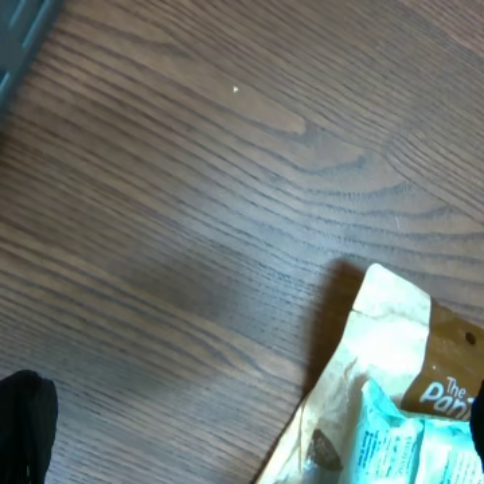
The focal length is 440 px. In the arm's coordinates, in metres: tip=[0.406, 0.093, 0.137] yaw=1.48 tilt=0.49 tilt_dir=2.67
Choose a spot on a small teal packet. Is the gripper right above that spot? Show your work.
Small teal packet: at (412, 449)
Spot straight below the gripper: (204, 301)
Offset right in the picture ≈ 0.099 m
Offset up in the picture ≈ -0.068 m
Picture right, in the arm's axes = (cos(yaw), sin(yaw)) = (cos(1.48), sin(1.48)) = (0.091, 0.996)
Picture up, in the arm's axes = (-sin(yaw), cos(yaw)) = (-0.996, 0.091)
Move = offset right × picture right + offset up × picture up = 0.099 × (0.091, 0.996) + (-0.068) × (-0.996, 0.091) = (0.077, 0.092) m
Goal = tip + move = (0.406, 0.093) + (0.077, 0.092) = (0.483, 0.185) m
Length of the move = √(0.077² + 0.092²) = 0.120 m
Lined up (within 0.02 m)? 0.120 ≥ 0.02, so no
